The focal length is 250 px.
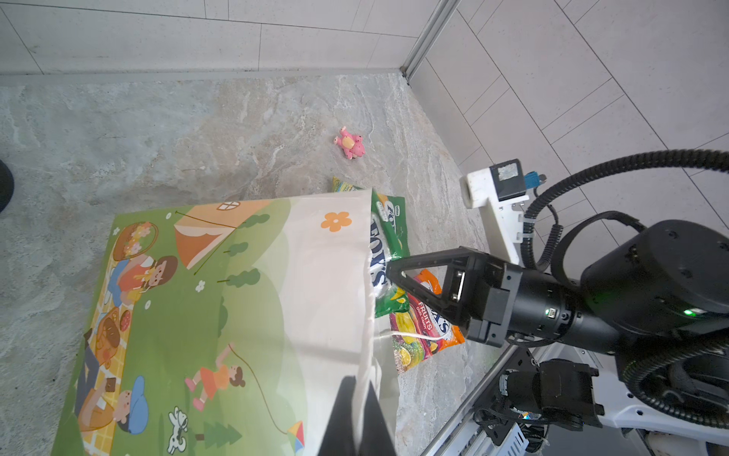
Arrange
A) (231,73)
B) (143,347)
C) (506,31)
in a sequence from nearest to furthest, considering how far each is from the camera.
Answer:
1. (143,347)
2. (231,73)
3. (506,31)

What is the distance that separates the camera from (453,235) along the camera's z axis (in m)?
0.587

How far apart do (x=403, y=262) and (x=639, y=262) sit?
16.9cm

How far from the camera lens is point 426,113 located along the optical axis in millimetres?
783

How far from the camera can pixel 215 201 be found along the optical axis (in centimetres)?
39.1

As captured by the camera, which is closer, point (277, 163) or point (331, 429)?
point (331, 429)

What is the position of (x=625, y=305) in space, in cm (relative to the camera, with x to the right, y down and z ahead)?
(19.4, 4.7, 18.3)

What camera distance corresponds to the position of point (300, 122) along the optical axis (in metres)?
0.514

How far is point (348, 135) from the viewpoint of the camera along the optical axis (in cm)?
52.9

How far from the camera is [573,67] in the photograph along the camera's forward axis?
0.510m

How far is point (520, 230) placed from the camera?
23.0cm

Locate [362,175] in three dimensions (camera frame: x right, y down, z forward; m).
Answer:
(0.012, -0.119, 0.533)

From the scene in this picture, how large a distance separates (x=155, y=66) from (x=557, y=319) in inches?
25.65

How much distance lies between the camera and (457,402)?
17.35 inches

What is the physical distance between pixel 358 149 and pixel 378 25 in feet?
1.025

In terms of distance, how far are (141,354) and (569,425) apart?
0.552 m
